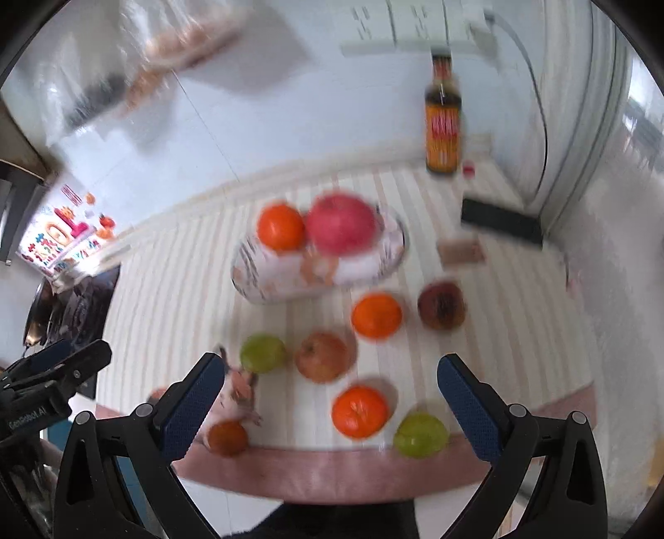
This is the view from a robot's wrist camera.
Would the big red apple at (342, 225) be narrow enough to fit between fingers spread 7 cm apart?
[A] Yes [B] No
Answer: [B]
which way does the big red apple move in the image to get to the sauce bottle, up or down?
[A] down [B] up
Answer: [B]
